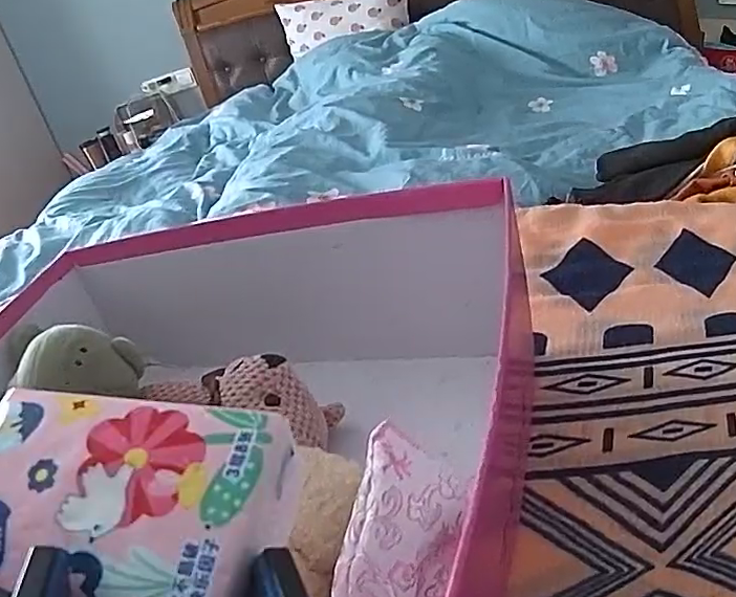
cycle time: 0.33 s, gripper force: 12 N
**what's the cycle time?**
0.33 s

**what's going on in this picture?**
A gripper is at a floral pink pack over an open box of soft toys, with an unmade bed behind it.

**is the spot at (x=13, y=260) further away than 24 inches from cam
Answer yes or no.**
yes

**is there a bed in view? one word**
Yes

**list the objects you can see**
A pink-rimmed box, a floral tissue pack, some soft toys, a pink patterned pouch, a patterned cloth, and a bed with blue bedding and a pillow.

